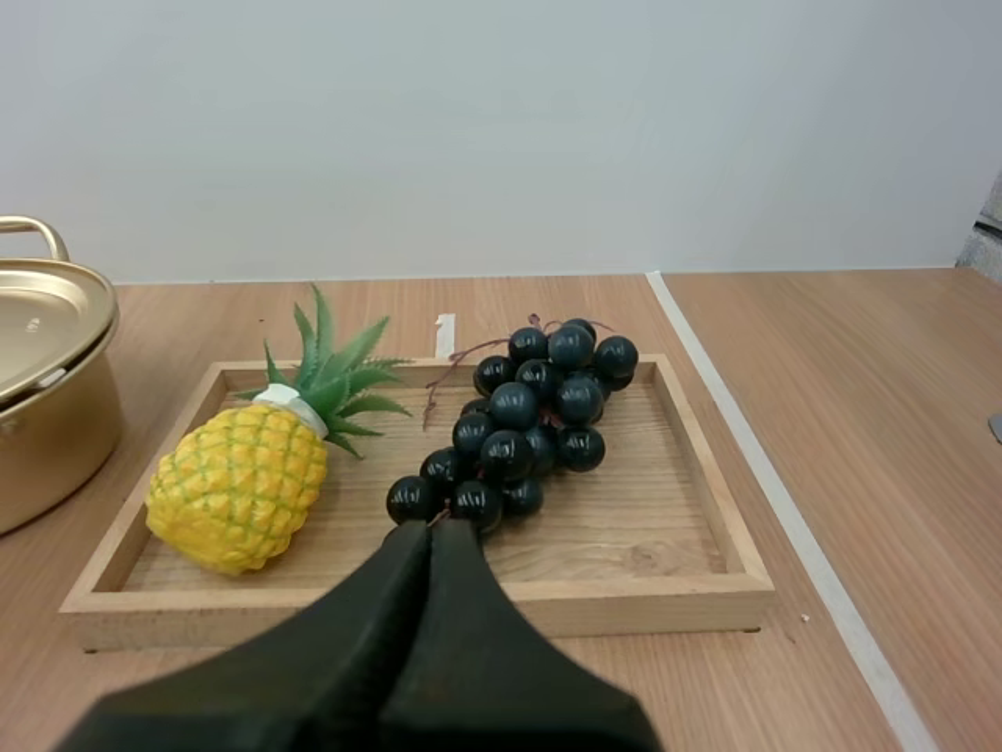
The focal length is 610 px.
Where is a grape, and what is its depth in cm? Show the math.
Position in the image: (520, 425)
Edge pixels: (489, 406), (539, 406)
Size in pixels = 539 - 489 = 50 px
True size ~ 2.2 cm
Distance from the camera = focal length * true size / size in pixels = 610 * 2.2 / 50 = 26.8 cm
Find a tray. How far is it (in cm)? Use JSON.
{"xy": [627, 608], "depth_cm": 22.7}
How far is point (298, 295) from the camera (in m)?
0.459
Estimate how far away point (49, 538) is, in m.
0.272
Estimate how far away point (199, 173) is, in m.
0.425
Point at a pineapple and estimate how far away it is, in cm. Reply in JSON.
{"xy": [243, 484], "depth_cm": 21.9}
